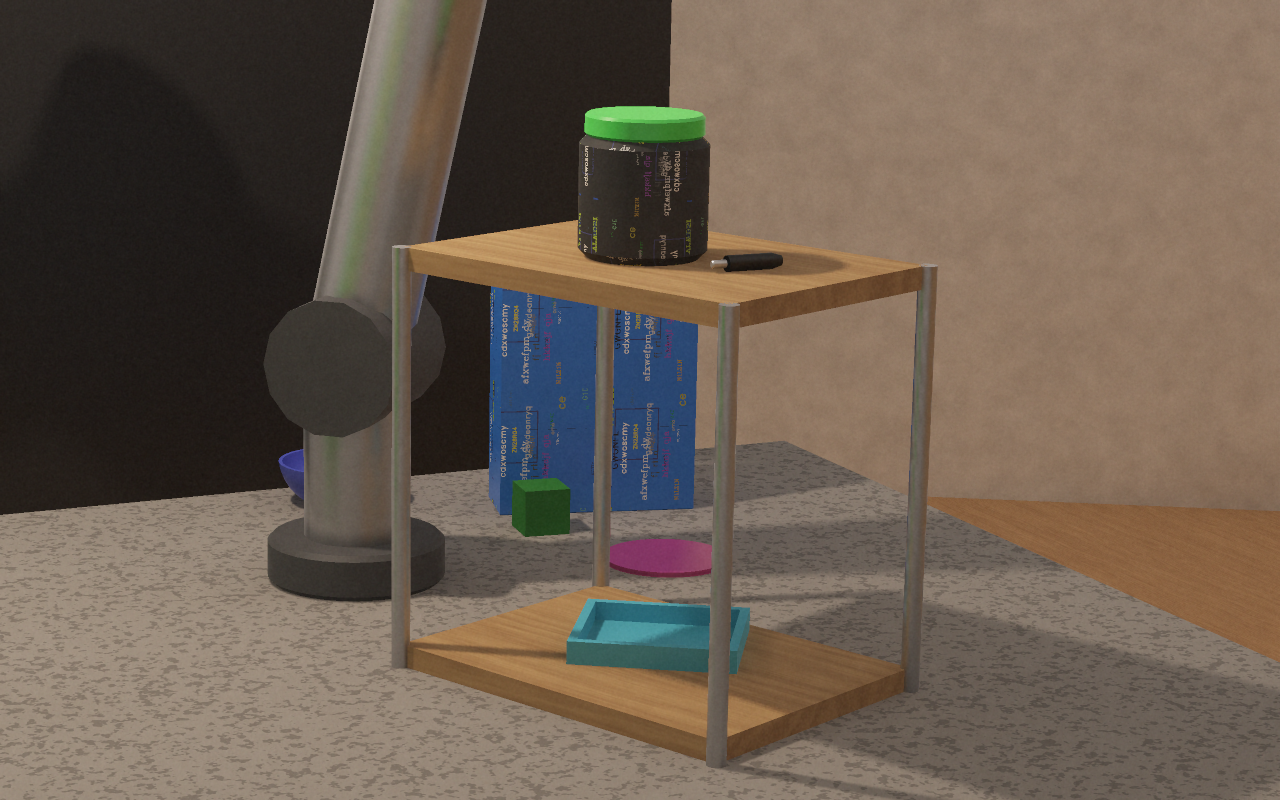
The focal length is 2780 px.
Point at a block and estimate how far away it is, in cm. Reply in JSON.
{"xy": [540, 507], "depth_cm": 226.1}
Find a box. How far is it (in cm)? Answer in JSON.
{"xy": [562, 403], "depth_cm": 231.7}
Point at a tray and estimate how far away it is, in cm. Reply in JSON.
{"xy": [650, 636], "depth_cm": 194.4}
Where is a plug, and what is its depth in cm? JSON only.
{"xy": [748, 262], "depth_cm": 179.5}
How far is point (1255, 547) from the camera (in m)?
5.340
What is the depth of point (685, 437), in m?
2.345
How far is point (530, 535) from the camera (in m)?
2.264
